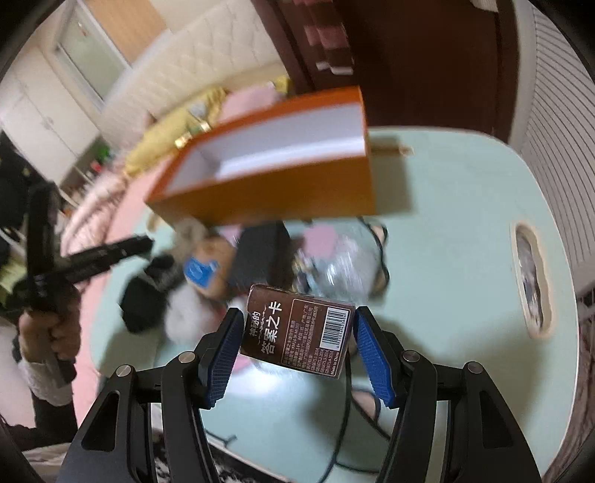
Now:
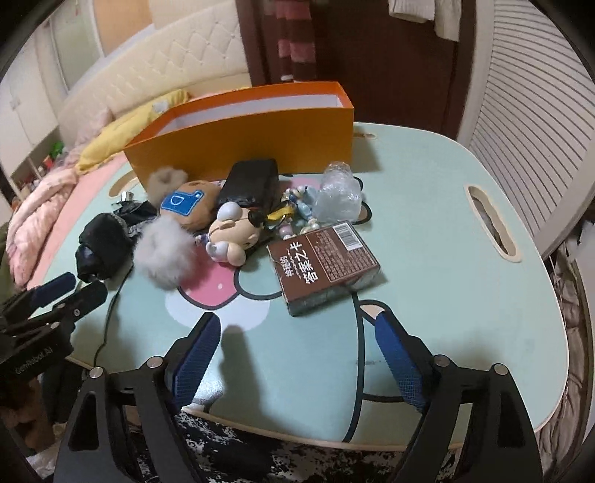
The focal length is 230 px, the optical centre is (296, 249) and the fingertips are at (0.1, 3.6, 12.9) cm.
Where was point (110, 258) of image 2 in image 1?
[146, 312]
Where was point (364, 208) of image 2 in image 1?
[382, 273]
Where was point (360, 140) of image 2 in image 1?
[393, 160]
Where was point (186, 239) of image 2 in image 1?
[204, 316]
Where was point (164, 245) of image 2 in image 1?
[186, 322]
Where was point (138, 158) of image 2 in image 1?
[160, 209]
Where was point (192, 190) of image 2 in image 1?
[207, 261]
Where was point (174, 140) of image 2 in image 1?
[188, 197]
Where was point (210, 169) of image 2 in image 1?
[231, 212]
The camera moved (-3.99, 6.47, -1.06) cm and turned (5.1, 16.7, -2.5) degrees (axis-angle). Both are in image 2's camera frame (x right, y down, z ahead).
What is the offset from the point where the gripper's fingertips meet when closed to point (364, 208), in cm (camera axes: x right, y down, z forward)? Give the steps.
In image 1: (382, 273)
Lens distortion: small
With the camera's turn undone = (382, 273) rotated by (-5.1, -16.7, 2.5) degrees = (310, 294)
Shift in y = 294 - 208 = 86 px
Pixels from centre = 294 - 249 = 45 px
Depth = (focal length * move down - pixels from centre * move ahead) / shift = (230 * 6.47 - 45 * (-1.06)) / 86 = (1488.1 - (-47.7)) / 86 = 1535.8 / 86 = 17.9 cm
Right of the camera: about 5.6 cm
Down from the camera: about -3.3 cm
Offset = (right, down, depth) - fingertips = (5.6, -3.3, 17.9) - (0.1, 3.6, 12.9) = (5.5, -6.9, 5.0) cm
Between the fingers? no
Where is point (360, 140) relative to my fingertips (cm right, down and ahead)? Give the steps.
In image 1: (393, 160)
Lens distortion: too large to triangulate
Depth by eye: about 25.5 cm
Right of the camera: about 7.9 cm
Down from the camera: about -13.6 cm
Offset = (right, down, depth) - fingertips = (7.9, -13.6, 25.5) - (0.1, 3.6, 12.9) = (7.8, -17.2, 12.6) cm
Between the fingers? no
